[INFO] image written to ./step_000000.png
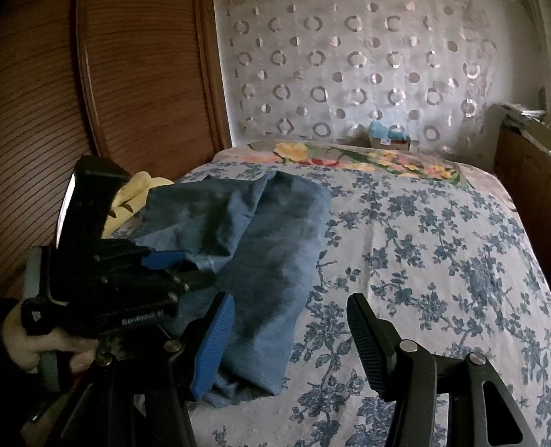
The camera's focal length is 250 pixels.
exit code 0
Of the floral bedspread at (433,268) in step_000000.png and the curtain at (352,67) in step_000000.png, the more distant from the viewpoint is the curtain.
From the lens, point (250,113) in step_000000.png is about 225 centimetres away.
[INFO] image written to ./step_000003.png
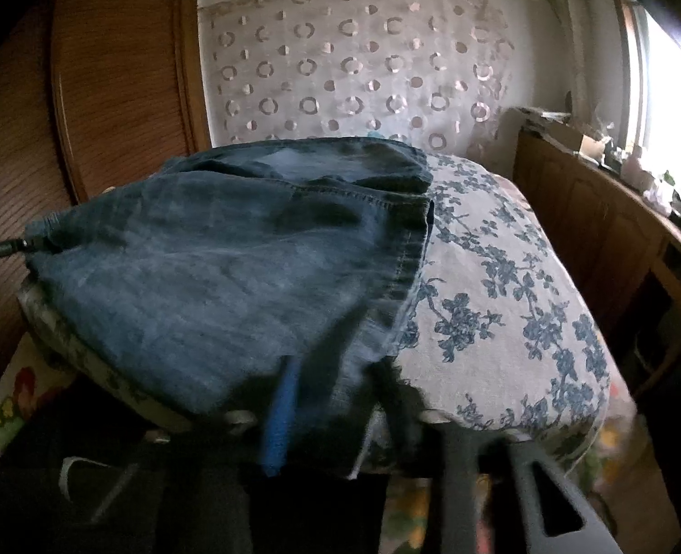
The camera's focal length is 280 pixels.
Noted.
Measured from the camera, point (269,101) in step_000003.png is 193 centimetres away.
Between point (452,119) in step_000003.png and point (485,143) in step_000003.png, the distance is 30 centimetres.
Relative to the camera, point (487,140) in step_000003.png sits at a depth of 176 centimetres.
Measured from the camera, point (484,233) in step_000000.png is 28 centimetres away.
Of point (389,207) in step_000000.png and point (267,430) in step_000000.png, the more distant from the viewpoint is point (389,207) in step_000000.png.
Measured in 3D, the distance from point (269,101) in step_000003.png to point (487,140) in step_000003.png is 169 centimetres.
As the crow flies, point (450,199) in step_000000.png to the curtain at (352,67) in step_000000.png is 187 centimetres.
